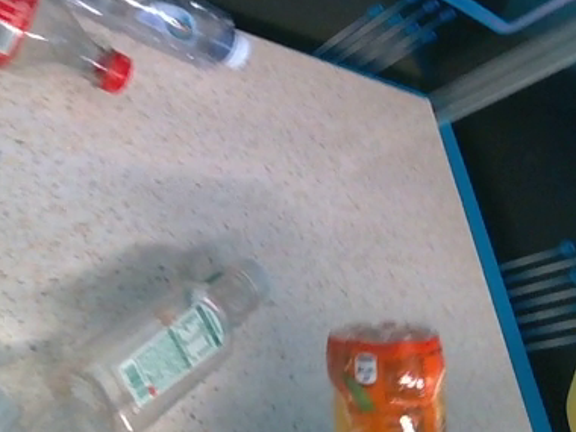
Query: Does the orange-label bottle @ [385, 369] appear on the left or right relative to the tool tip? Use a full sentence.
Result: To grasp the orange-label bottle @ [385, 369], the jaws have to slide right.
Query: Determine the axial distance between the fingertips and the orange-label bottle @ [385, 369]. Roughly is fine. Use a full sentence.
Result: Along where the gripper points, the separation between its tips and the orange-label bottle @ [385, 369] is 16 centimetres.
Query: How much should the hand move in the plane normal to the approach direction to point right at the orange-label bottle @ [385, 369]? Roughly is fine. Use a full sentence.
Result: It's 6 centimetres to the right and 16 centimetres down in the gripper's frame.
